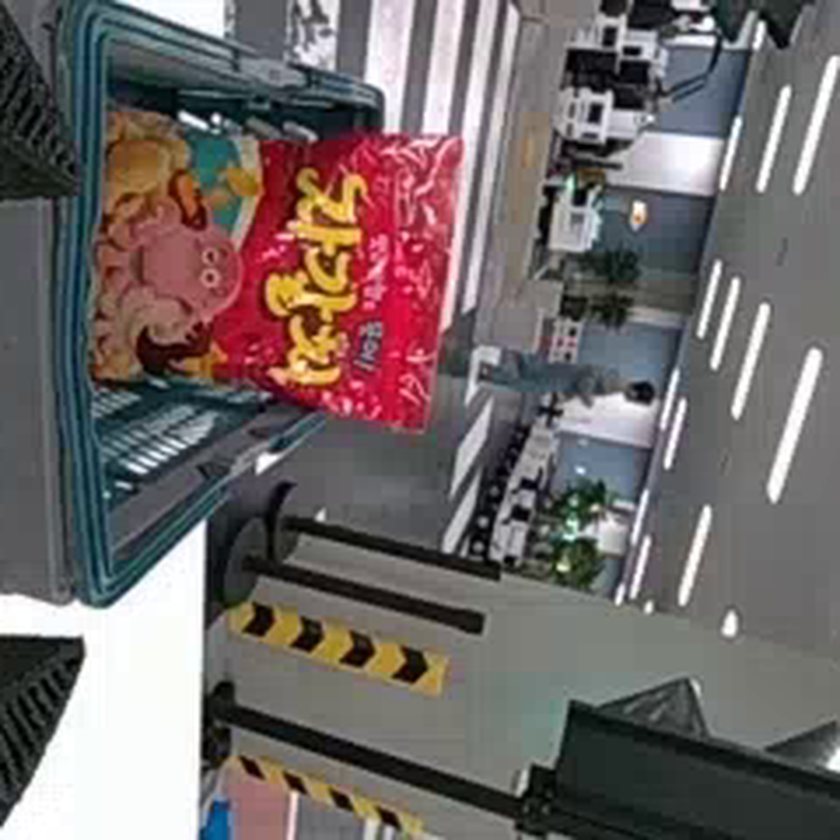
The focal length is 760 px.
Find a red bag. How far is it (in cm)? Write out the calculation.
Position in the image: (362, 278)
Edges: (256, 381), (288, 142)
Size in the image = sqrt((288 - 256)**2 + (381 - 142)**2) = 241 px
Actual size ~ 14.0 cm
Depth = focal length * actual size / size in the image = 760 * 14.0 / 241 = 44.1 cm
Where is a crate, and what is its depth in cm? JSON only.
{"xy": [19, 404], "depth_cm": 24.3}
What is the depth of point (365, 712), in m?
2.684
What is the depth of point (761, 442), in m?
6.851
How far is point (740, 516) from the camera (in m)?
6.989
